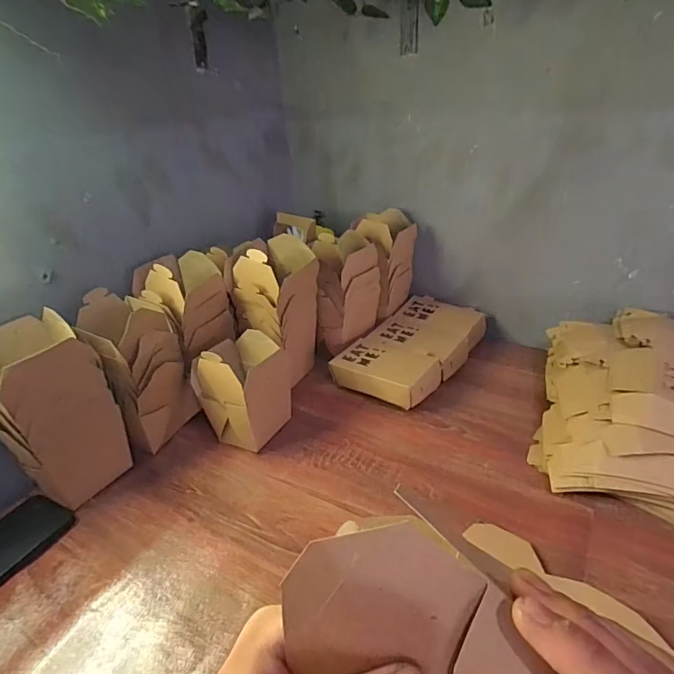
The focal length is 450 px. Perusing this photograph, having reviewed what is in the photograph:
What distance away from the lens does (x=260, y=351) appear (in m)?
0.62

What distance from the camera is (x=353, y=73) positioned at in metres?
0.77

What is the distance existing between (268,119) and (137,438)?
60.4 cm

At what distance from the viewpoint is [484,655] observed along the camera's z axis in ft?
0.51

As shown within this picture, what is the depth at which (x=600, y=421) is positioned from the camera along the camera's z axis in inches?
20.27

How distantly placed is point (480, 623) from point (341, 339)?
0.60 m

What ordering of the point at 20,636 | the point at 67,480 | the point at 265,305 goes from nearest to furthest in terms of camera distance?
the point at 20,636 → the point at 67,480 → the point at 265,305

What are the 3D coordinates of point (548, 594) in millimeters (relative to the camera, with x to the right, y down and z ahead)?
(76, 93, 161)

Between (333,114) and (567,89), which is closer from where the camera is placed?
(567,89)

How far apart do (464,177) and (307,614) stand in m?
0.74

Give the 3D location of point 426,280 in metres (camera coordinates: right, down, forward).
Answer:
(0.173, -0.109, 0.871)

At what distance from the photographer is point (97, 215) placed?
0.59 metres

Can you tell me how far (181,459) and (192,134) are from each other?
19.54 inches

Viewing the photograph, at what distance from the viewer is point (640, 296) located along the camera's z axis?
69.4 cm

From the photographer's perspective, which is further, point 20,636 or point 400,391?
point 400,391

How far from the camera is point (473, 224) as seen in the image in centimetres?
78.8

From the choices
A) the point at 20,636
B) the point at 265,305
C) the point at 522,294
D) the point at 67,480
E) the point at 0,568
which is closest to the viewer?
the point at 20,636

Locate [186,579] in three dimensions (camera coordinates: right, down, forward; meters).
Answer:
(-0.153, 0.248, 0.458)

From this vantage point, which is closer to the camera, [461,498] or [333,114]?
[461,498]

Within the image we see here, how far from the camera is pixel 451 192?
0.78 m

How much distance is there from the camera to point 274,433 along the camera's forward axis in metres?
0.62

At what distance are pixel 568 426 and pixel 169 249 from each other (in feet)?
2.08

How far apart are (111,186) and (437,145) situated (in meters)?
0.51
